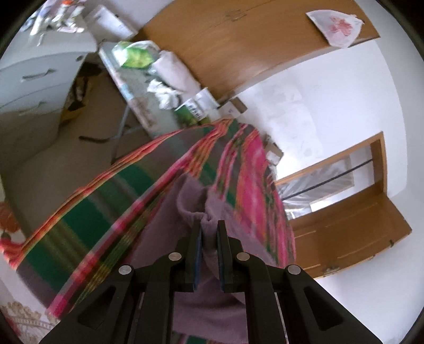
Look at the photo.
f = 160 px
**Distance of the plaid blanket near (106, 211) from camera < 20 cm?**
Yes

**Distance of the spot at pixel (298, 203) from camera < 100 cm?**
No

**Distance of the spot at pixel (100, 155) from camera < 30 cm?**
No

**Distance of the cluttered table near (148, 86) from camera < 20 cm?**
No

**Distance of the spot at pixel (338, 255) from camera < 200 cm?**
Yes

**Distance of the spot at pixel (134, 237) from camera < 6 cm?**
No

